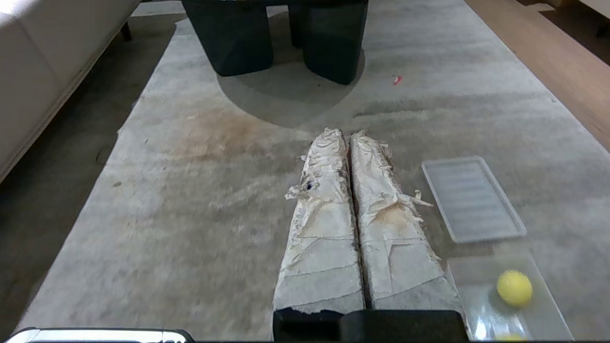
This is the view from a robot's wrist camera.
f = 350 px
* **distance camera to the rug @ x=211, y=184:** 102.5 centimeters
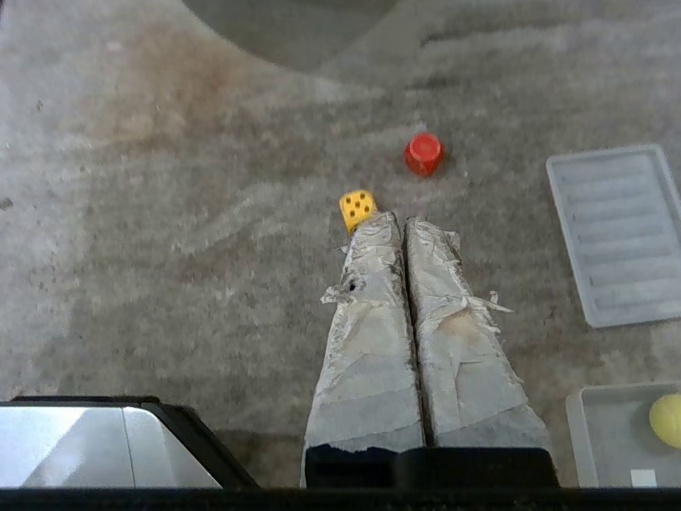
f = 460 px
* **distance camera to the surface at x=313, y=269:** 70.0 centimeters
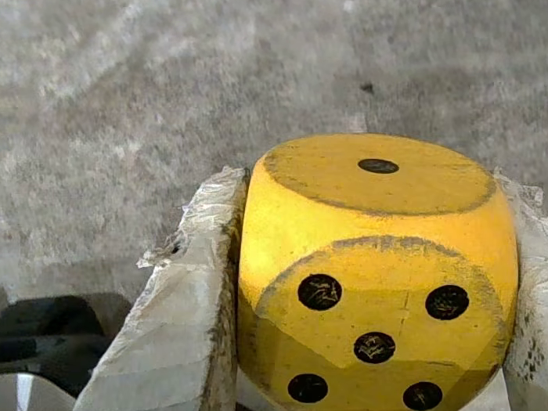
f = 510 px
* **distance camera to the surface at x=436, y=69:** 52.5 centimeters
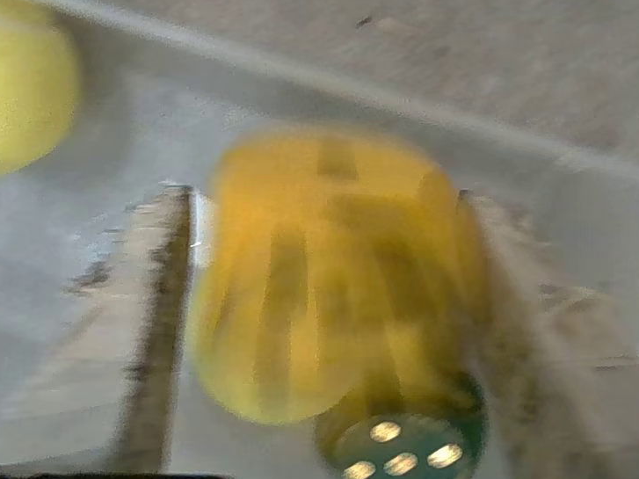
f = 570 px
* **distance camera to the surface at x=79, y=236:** 24.2 centimeters
